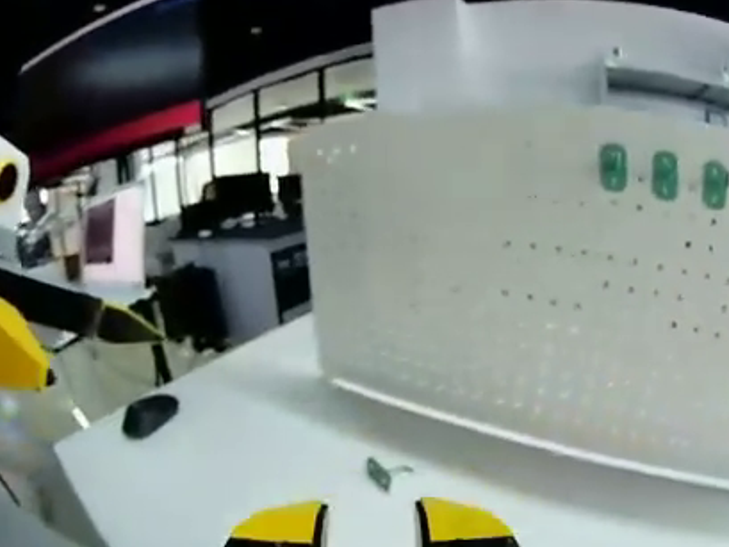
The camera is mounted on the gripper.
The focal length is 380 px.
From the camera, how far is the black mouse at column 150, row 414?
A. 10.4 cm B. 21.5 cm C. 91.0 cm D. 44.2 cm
D

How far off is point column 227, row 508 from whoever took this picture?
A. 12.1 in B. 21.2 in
A

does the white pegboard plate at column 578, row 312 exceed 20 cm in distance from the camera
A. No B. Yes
B

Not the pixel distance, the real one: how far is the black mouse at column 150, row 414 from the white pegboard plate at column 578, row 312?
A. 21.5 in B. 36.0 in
A

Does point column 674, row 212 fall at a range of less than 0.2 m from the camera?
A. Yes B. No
B

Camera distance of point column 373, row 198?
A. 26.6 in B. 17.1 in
B

